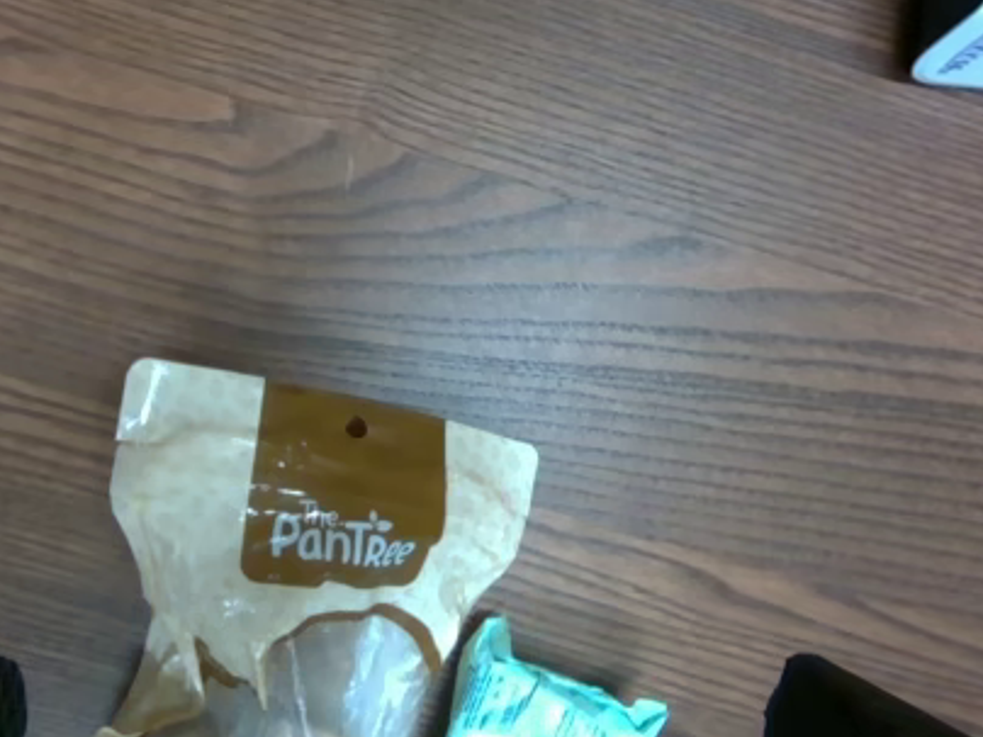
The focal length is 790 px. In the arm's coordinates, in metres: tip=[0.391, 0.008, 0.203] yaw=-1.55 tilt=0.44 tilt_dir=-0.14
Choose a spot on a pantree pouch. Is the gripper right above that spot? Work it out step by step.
Pantree pouch: pixel (322, 509)
Where the gripper would land: (346, 506)
Gap right in the picture ~ -0.008 m
Gap up in the picture ~ -0.001 m
Picture right, in the arm's axes = (cos(yaw), sin(yaw)) = (cos(-1.55), sin(-1.55)) = (0.021, -1.000)
Picture up, in the arm's axes = (-sin(yaw), cos(yaw)) = (1.000, 0.021)
Move = gap right * picture right + gap up * picture up = -0.008 * (0.021, -1.000) + (-0.001) * (1.000, 0.021) = (-0.001, 0.008) m
Target = tip + move = (0.391, 0.008) + (-0.001, 0.008) = (0.390, 0.016) m
Length of the move = sqrt((-0.001)**2 + 0.008**2) = 0.008 m
Lined up (within 0.02 m)? 0.008 < 0.02, so yes
